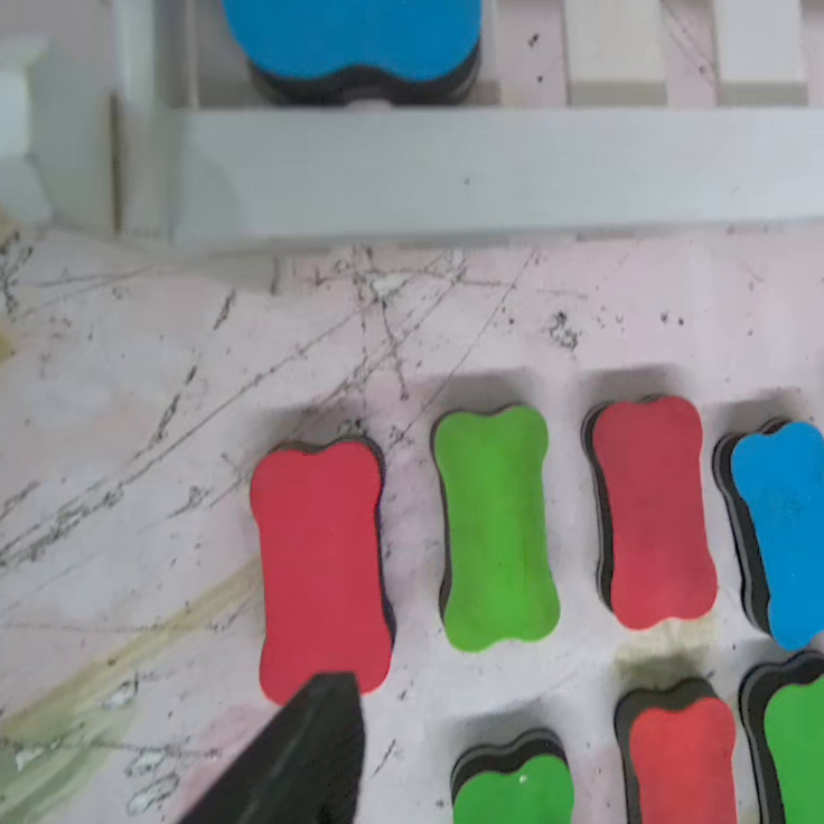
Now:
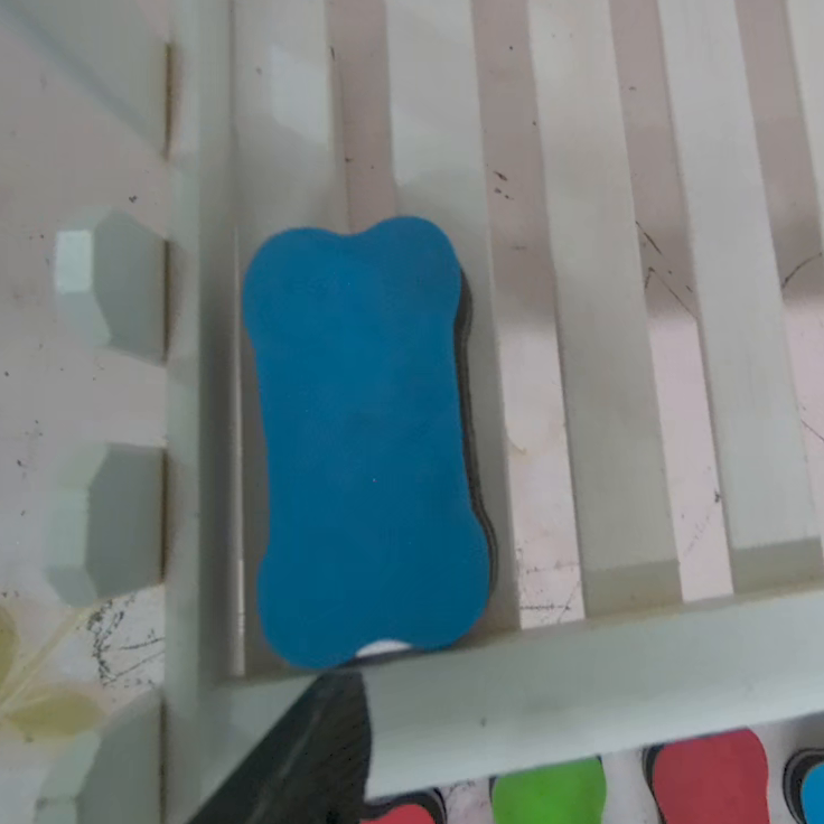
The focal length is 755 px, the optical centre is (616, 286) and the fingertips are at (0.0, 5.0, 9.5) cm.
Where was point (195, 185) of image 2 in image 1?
out of view
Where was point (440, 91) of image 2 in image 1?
out of view
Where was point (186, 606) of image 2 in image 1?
out of view
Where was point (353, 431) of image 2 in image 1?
out of view
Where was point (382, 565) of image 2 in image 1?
out of view
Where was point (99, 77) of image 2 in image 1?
out of view
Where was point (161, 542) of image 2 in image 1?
out of view
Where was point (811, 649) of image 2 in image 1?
[795, 162]
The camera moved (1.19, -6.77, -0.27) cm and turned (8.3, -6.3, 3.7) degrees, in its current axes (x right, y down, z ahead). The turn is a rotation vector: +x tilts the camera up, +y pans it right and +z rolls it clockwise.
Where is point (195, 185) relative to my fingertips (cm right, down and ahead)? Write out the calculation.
Match in image 1: out of view, so can't triangulate
Depth ≈ 14.0 cm
Right of the camera = (x − centre x) × depth ÷ focal length = (195 − 616) × 14.0 ÷ 755 = -7.8 cm
Down from the camera = (y − centre y) × depth ÷ focal length = (185 − 286) × 14.0 ÷ 755 = -1.9 cm
Offset = (right, down, depth) − fingertips = (-7.8, -1.9, 14.0) − (0.0, 5.0, 9.5) = (-7.8, -6.9, 4.5) cm
Would the fingertips close on that exact spot? no
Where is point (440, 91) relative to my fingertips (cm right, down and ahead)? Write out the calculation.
Match in image 1: out of view, so can't triangulate
Depth ≈ 16.6 cm
Right of the camera ≈ -3.9 cm
Down from the camera ≈ -4.0 cm
Offset = (right, down, depth) − fingertips = (-3.9, -4.0, 16.6) − (0.0, 5.0, 9.5) = (-3.9, -9.0, 7.1) cm
Would the fingertips close on that exact spot? no
